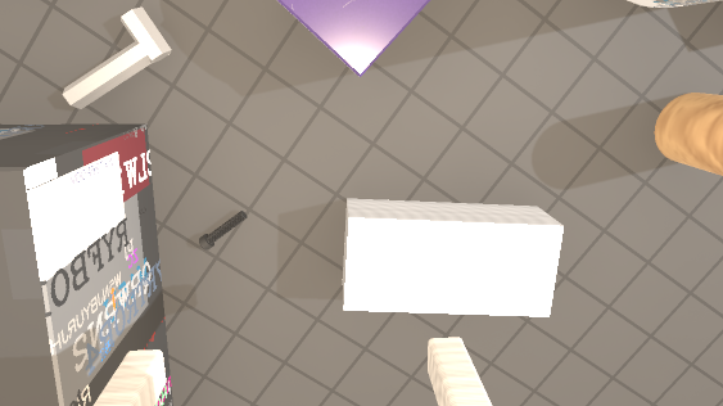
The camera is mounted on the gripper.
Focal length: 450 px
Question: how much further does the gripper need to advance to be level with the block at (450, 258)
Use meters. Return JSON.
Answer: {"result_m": 0.048}

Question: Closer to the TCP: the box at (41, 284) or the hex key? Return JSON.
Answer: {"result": "box"}

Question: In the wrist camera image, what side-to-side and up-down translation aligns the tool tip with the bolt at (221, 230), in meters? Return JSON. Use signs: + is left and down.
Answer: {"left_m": 0.035, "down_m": -0.008}

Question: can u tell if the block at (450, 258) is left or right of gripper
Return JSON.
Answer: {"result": "right"}

